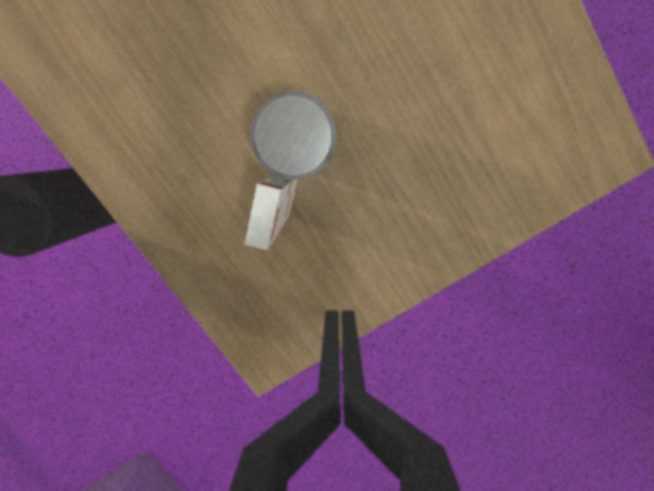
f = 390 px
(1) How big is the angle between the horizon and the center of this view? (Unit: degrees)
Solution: 75 deg
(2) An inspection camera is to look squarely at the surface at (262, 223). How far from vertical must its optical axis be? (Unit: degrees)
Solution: 0 deg
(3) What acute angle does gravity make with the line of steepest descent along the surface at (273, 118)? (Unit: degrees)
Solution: 90 deg
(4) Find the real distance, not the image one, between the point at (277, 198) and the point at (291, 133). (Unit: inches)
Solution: 2.0in
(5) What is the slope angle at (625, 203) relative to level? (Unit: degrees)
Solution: 0 deg
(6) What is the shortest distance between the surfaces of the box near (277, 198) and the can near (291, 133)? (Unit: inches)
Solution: 0.2in
